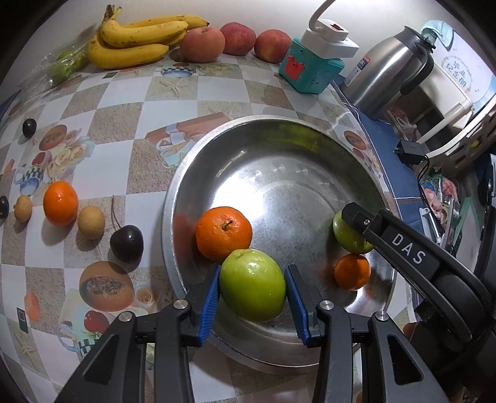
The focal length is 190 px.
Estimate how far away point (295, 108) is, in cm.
23.9
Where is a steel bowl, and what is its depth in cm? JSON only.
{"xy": [278, 170], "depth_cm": 18.9}
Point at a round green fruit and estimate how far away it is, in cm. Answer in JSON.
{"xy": [252, 284], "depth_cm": 9.1}
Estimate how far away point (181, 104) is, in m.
0.182
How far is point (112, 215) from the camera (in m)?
0.128
